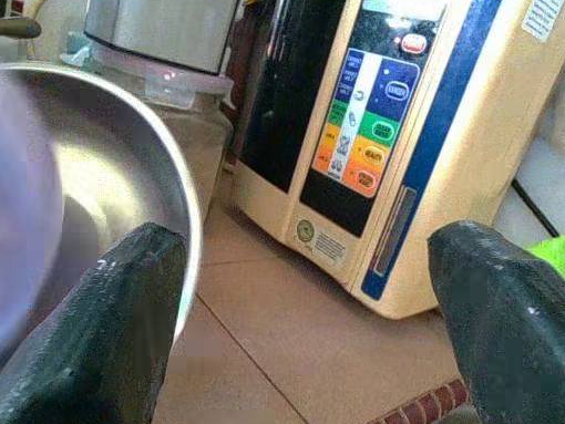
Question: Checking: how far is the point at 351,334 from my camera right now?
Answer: Maybe 340mm.

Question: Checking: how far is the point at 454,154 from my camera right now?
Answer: Maybe 296mm.

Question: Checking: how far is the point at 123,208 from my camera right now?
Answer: Maybe 239mm.

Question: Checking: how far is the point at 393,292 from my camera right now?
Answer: Maybe 331mm.

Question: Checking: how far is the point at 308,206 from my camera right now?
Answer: Maybe 379mm.

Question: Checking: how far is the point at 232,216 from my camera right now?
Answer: Maybe 479mm.

